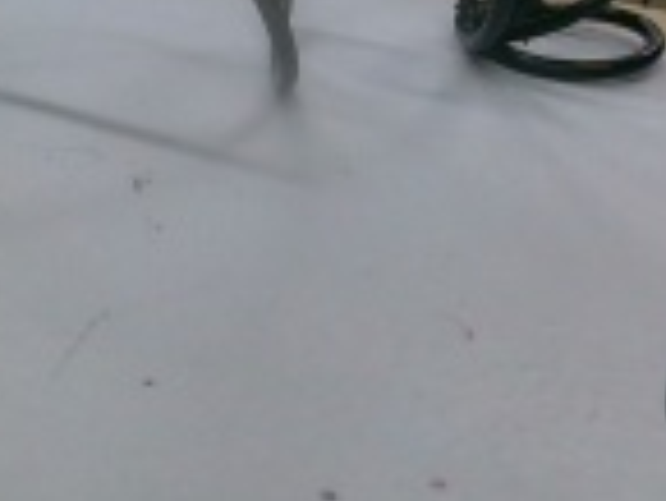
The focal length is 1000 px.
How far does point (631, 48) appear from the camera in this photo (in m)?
0.408

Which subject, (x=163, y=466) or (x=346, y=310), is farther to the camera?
(x=346, y=310)

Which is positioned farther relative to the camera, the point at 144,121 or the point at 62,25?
the point at 62,25

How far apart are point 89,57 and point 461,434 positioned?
0.693ft

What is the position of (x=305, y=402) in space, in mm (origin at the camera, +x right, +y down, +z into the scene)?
(-7, 32, 215)

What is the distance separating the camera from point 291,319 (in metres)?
0.239

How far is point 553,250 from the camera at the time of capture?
279 millimetres

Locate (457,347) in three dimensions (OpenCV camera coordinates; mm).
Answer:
(27, 21, 238)

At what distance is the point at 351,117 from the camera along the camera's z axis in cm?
33.5

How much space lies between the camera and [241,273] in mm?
252

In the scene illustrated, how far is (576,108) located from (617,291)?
0.110m

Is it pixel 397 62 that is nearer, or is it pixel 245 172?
pixel 245 172

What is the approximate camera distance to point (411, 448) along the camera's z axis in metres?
0.209

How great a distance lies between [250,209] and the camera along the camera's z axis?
0.916 feet

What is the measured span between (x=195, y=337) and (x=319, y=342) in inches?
1.11

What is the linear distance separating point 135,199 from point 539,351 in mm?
112

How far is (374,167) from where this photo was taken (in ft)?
1.004

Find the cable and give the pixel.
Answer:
(282, 29)
